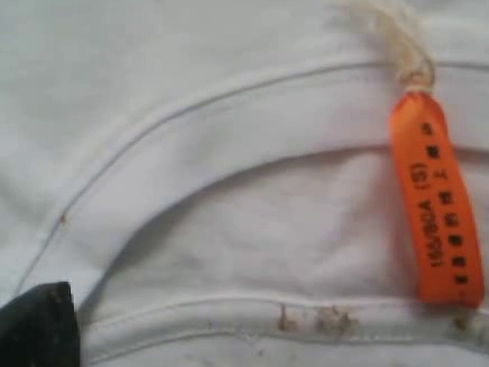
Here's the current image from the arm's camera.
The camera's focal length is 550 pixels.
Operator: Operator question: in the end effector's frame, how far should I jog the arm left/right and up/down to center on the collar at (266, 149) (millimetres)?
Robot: left: 6 millimetres / up: 32 millimetres
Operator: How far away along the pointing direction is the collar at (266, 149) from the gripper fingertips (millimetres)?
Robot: around 20 millimetres
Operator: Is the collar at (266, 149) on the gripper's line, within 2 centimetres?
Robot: no
